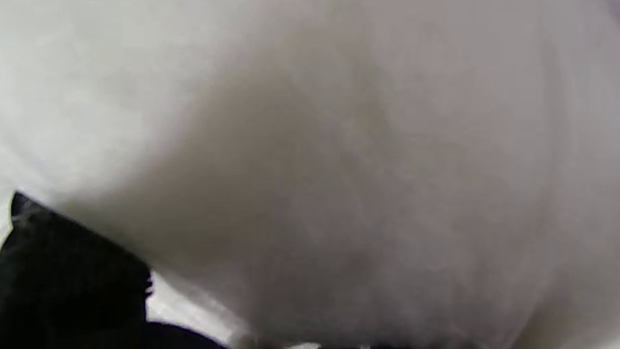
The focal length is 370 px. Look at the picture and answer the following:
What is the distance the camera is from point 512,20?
0.077 m

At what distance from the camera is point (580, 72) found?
0.255ft

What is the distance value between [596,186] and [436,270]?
43mm

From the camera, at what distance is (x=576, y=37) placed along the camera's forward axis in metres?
0.076

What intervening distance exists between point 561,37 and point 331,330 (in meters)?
0.090

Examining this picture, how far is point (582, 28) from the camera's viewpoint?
76 millimetres

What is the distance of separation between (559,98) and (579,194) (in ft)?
0.078

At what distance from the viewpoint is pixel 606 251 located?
8.6cm

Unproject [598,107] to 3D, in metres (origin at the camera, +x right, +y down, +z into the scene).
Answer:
(0.064, -0.015, 0.079)

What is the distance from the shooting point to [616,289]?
0.290ft

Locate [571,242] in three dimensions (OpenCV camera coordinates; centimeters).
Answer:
(6.4, 1.7, 8.7)

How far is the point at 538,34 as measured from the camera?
7.7cm

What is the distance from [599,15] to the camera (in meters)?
0.075

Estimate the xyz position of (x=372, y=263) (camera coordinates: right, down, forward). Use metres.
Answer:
(0.017, 0.023, 0.097)

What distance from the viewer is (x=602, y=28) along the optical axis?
75 millimetres
